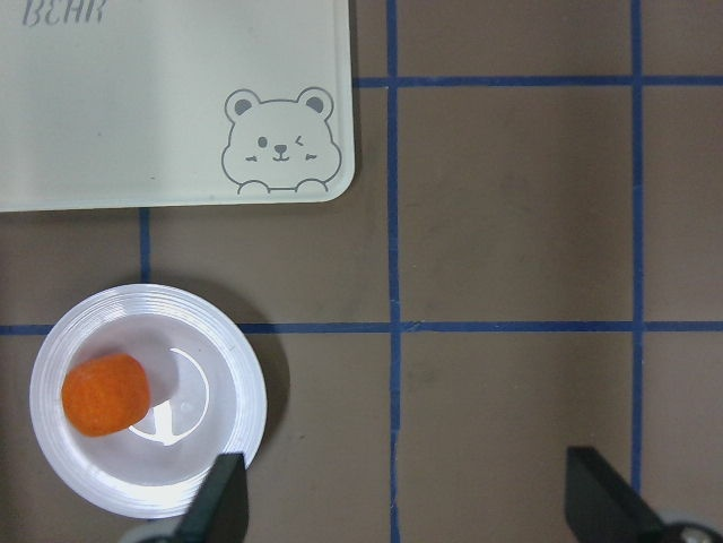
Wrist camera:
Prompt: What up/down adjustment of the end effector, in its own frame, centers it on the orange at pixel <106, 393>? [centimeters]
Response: The up/down offset of the orange at pixel <106, 393> from the tool axis, in the tool frame, is 8 centimeters down.

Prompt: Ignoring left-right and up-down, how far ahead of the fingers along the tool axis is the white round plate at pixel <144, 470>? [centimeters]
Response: I'd say 33 centimeters.

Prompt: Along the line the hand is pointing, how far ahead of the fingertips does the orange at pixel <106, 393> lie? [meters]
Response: Roughly 0.29 meters.

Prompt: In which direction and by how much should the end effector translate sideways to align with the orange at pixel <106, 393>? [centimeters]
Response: About 24 centimeters to the left.

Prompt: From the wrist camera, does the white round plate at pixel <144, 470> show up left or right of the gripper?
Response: I'd say left.

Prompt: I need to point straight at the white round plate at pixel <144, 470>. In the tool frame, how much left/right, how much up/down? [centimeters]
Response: Move 23 centimeters to the left and 17 centimeters down.

